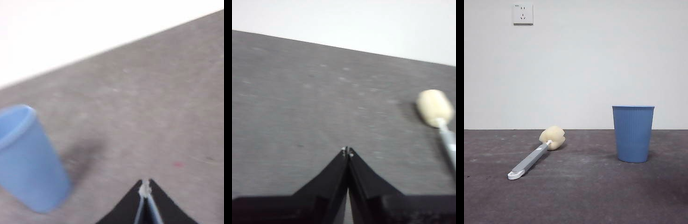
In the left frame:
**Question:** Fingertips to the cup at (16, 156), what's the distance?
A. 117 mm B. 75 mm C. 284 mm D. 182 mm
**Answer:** D

